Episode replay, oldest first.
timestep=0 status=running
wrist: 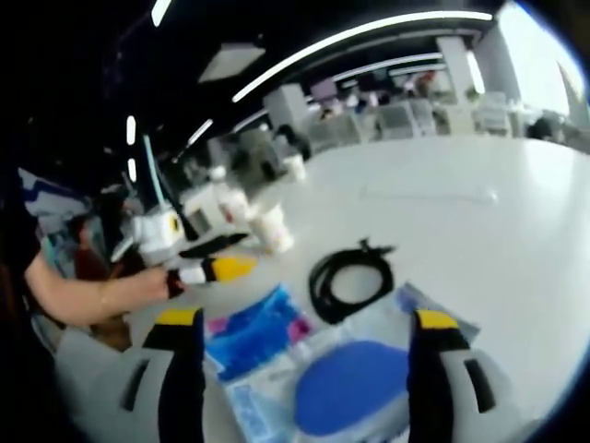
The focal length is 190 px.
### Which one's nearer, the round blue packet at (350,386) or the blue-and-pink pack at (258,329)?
round blue packet

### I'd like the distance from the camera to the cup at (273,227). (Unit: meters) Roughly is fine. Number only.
0.3

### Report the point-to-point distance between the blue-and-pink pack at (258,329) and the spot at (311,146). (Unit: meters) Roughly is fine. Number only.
2.9

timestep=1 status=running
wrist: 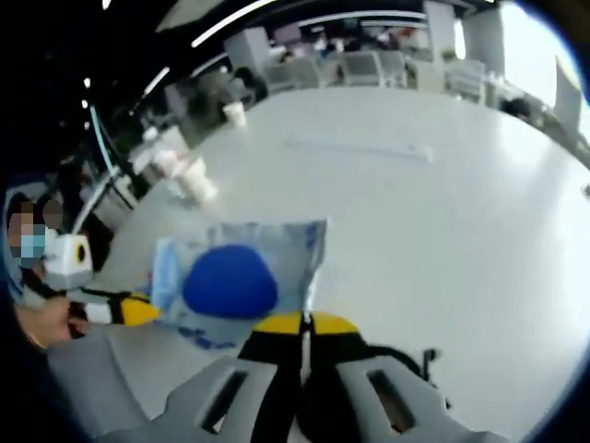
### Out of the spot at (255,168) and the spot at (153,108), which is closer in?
spot at (255,168)

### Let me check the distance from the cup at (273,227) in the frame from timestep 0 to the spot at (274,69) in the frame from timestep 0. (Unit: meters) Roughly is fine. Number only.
4.7

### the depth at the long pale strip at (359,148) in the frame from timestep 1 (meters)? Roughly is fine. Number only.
0.3

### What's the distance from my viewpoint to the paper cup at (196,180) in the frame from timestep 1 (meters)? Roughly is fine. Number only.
0.3

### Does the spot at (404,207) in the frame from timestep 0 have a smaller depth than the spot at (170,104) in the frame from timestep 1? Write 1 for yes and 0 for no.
1

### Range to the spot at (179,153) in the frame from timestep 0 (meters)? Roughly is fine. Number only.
4.1

